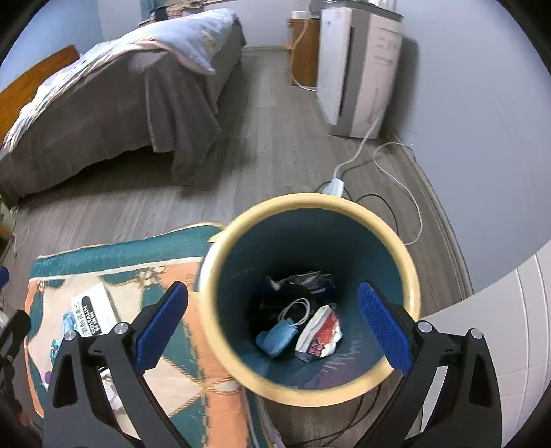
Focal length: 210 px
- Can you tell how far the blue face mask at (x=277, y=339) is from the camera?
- 344 millimeters
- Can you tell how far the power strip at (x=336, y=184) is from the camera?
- 569 millimeters
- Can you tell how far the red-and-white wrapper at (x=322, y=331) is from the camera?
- 347 millimeters
